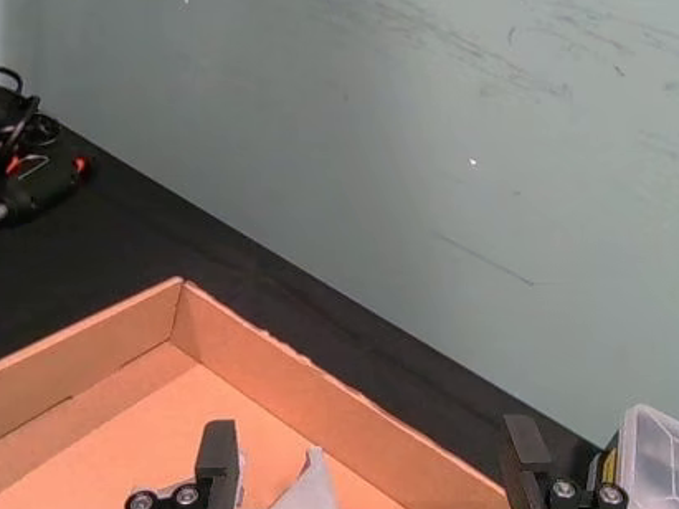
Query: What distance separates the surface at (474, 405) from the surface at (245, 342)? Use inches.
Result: It comes to 5.8 in.
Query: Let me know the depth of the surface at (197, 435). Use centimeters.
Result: 30.5 cm or so.
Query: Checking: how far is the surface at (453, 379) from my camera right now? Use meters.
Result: Roughly 0.404 m.
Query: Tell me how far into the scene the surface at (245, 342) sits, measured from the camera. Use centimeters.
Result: I'd estimate 32.7 cm.
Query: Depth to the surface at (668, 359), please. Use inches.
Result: About 24.2 in from the camera.
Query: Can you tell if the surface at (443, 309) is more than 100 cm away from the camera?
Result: No
